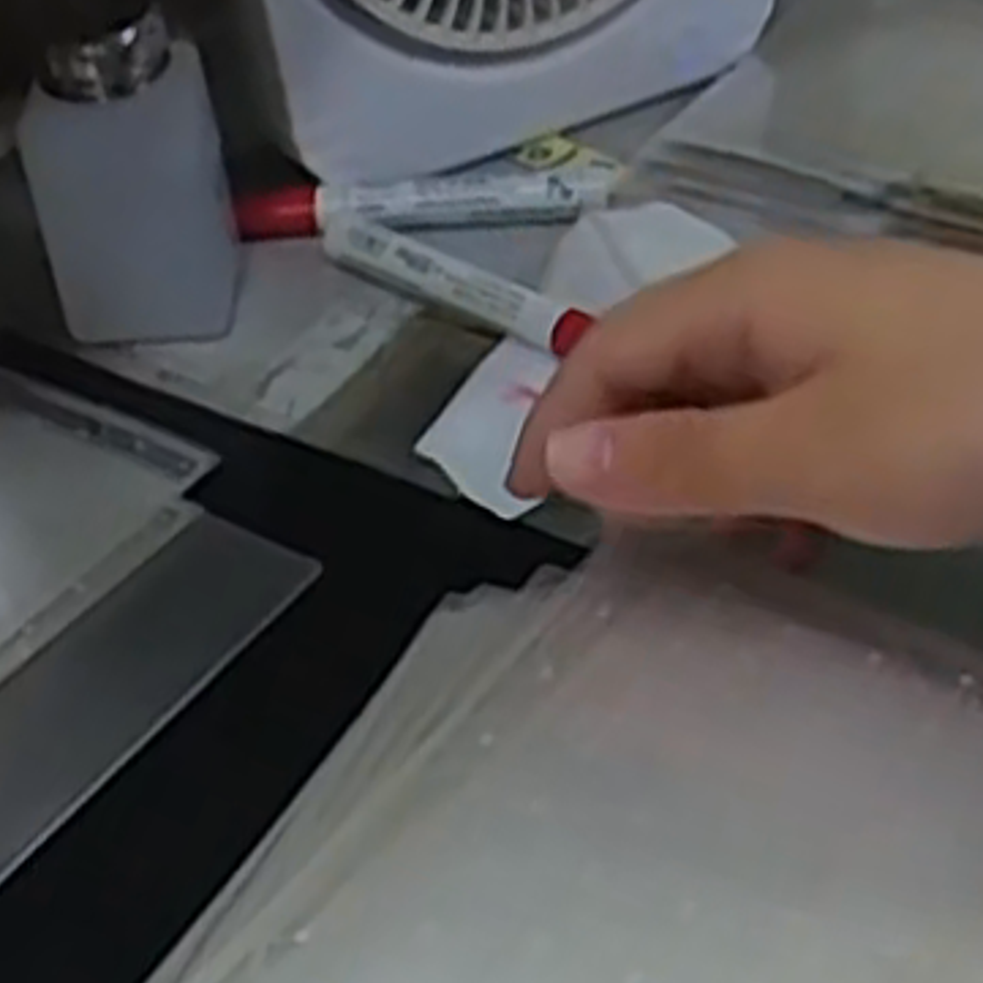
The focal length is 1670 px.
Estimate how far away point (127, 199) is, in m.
0.491
